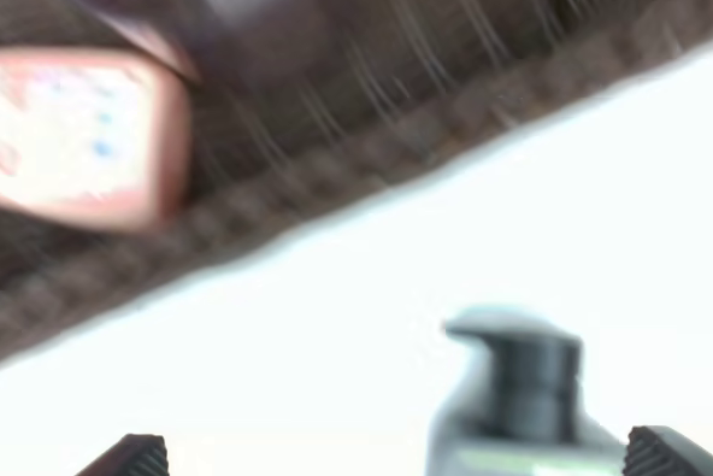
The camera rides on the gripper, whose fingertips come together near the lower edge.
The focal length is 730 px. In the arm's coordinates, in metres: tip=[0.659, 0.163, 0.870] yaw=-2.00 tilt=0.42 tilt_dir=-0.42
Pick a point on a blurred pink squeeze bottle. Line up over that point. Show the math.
Blurred pink squeeze bottle: pixel (74, 139)
Going straight down, the gripper lands at: (384, 375)
Offset right in the image ≈ -0.087 m
Offset up in the image ≈ 0.070 m
Image right, in the arm's axes = (cos(yaw), sin(yaw)) = (cos(-2.00), sin(-2.00)) = (-0.416, -0.909)
Image up, in the arm's axes = (-sin(yaw), cos(yaw)) = (0.909, -0.416)
Move = offset right · image right + offset up · image up = -0.087 · (-0.416, -0.909) + 0.070 · (0.909, -0.416) = (0.100, 0.050) m
New position = tip + move = (0.659, 0.163) + (0.100, 0.050) = (0.759, 0.213) m
Length of the move = √(0.100² + 0.050²) = 0.112 m
Lined up before moving (within 0.02 m)? 0.112 ≥ 0.02, so no
